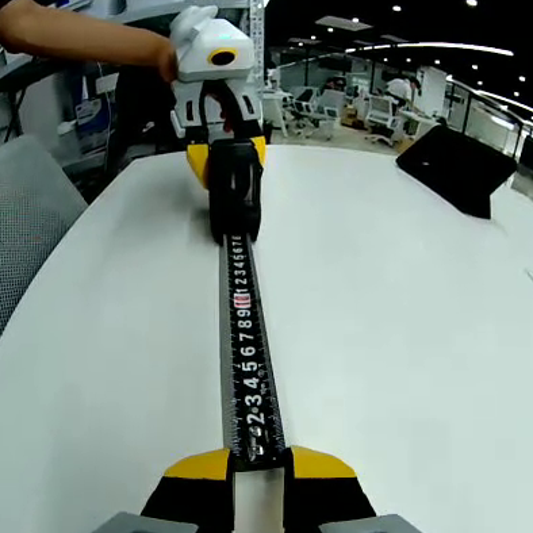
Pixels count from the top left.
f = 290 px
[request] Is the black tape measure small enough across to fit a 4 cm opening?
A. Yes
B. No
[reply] A. Yes
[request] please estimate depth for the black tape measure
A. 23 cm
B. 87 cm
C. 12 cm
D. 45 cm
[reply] C. 12 cm
